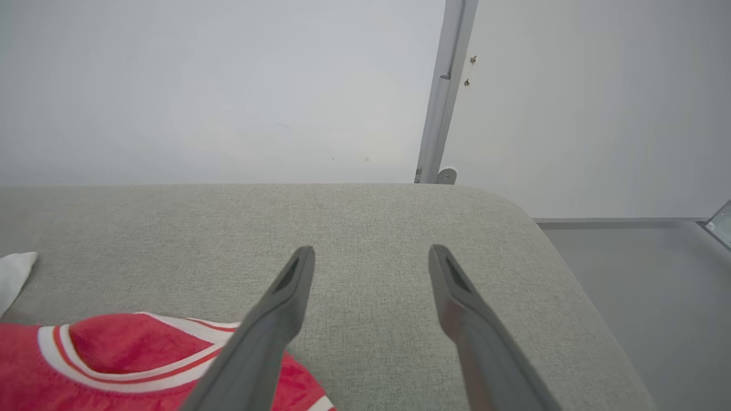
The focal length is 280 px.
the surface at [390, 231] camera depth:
12.4 inches.
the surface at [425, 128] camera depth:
20.3 inches.
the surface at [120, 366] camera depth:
7.0 inches.
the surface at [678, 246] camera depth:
31.4 inches.
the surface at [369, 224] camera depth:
12.7 inches.
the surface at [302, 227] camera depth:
12.2 inches.
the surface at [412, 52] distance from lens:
16.7 inches.
